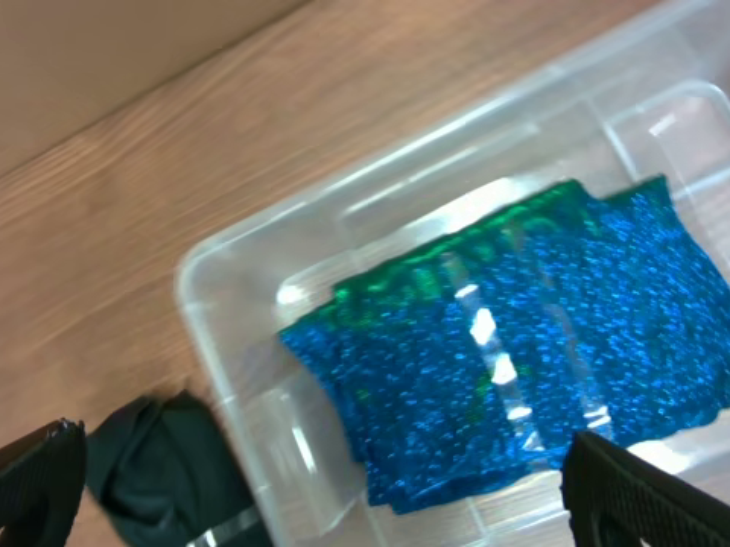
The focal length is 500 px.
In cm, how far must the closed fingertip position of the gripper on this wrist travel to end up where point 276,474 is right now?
20.5

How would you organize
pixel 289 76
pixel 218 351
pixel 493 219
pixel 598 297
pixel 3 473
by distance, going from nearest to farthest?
pixel 3 473 < pixel 218 351 < pixel 598 297 < pixel 493 219 < pixel 289 76

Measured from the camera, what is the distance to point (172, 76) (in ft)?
1.431

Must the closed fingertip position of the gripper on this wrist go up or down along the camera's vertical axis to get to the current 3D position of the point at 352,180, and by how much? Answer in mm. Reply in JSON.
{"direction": "up", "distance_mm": 85}

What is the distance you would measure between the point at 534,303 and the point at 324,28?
0.943 feet

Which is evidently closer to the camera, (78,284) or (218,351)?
(218,351)

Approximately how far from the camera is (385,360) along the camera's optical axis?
333 millimetres

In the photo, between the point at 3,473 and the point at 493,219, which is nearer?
the point at 3,473

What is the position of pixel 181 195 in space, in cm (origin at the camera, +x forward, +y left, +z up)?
(42.8, 16.4, 7.0)

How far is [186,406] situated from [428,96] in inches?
12.66

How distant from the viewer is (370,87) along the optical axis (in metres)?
0.412

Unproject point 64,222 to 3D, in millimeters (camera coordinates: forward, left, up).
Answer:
(444, 285, 49)

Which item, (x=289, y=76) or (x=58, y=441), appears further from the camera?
(x=289, y=76)

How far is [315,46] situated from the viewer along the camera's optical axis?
0.421 m

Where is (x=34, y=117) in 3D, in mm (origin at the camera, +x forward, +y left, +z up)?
(403, 287, 136)

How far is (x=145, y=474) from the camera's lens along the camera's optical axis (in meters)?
0.366

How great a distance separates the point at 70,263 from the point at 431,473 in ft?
1.201

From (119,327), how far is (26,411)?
0.126 m

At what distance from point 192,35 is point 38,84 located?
0.422 feet

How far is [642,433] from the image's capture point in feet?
1.010

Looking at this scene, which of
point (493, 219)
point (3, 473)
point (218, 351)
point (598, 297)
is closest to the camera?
point (3, 473)

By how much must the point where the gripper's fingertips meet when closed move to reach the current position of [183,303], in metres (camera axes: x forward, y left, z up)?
(0.182, 0.095, 0.017)

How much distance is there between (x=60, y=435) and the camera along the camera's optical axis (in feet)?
0.271

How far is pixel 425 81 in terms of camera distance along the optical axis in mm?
406

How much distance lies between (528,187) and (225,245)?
23.1 centimetres

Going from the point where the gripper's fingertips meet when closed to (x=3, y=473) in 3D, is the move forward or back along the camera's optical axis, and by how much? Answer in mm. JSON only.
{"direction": "back", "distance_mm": 27}

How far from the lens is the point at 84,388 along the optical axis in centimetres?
42.8
